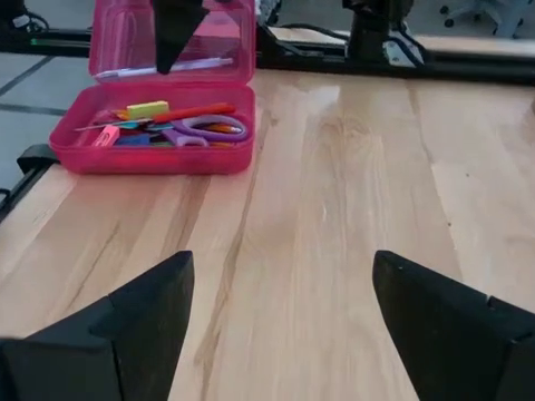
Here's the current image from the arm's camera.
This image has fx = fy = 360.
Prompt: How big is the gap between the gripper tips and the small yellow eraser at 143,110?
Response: I'd put it at 14.8 inches.

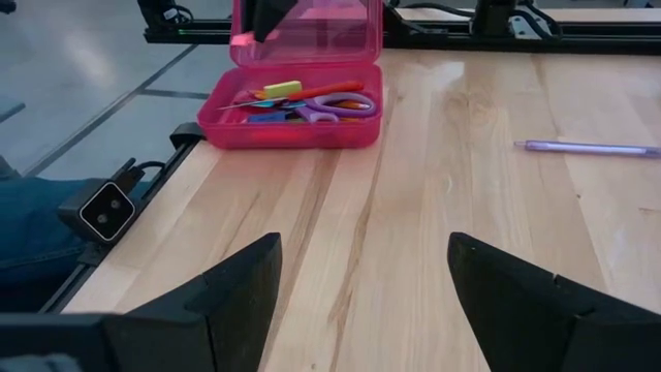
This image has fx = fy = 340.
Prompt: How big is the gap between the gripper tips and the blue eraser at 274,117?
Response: I'd put it at 13.0 inches.

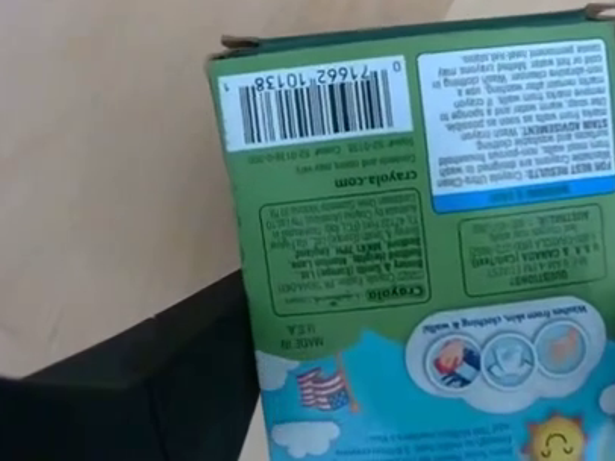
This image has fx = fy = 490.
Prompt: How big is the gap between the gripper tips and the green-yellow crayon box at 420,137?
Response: I'd put it at 1.6 inches.

